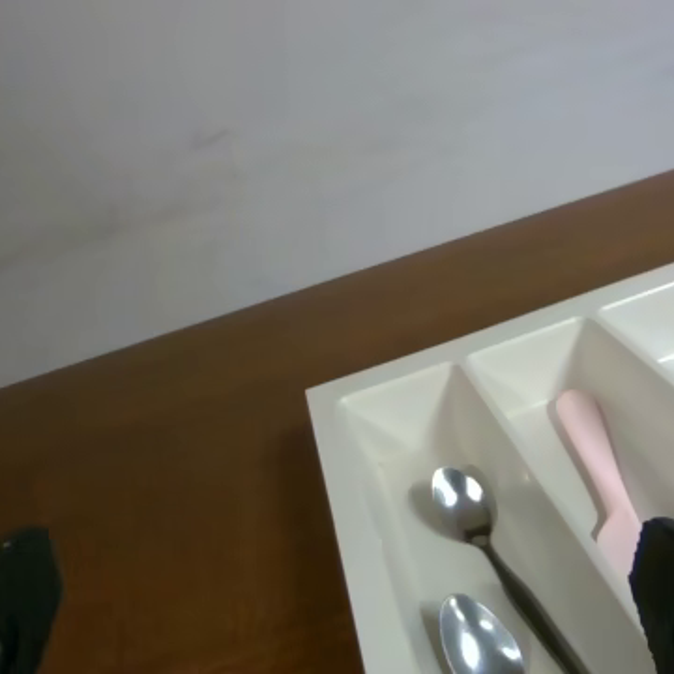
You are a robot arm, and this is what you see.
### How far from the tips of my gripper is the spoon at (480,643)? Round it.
17cm

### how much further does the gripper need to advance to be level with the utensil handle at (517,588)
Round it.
12cm

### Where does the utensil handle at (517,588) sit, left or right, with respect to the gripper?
right

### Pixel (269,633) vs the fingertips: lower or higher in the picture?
lower

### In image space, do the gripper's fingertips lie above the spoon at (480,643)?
yes

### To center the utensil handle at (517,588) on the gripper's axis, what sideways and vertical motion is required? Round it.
8cm right, 15cm down

